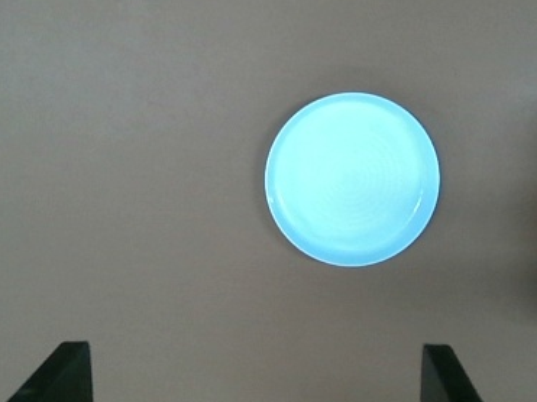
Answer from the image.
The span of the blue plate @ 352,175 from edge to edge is 18.6 cm.
